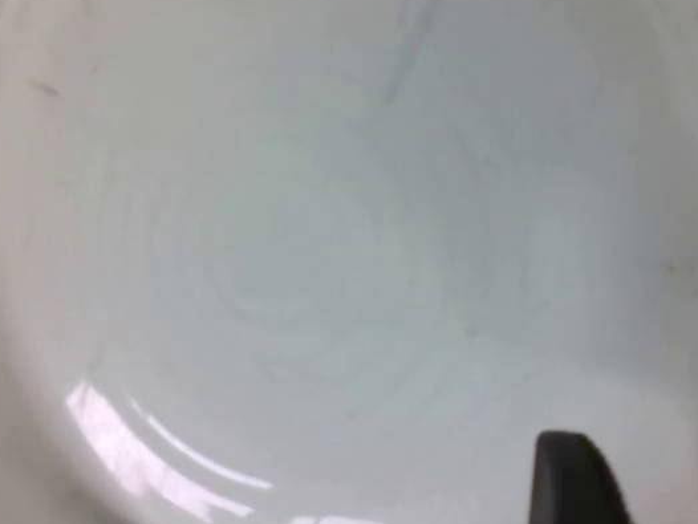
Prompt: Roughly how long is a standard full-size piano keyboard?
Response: A standard 88-key piano keyboard is about 1.2 metres long.

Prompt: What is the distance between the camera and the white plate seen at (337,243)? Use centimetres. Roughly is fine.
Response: 18 cm

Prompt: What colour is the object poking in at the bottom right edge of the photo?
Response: Black or very dark grey

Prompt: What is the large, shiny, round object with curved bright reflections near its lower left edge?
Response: A plate or shallow bowl

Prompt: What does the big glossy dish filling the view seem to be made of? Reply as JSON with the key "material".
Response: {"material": "glazed ceramic"}

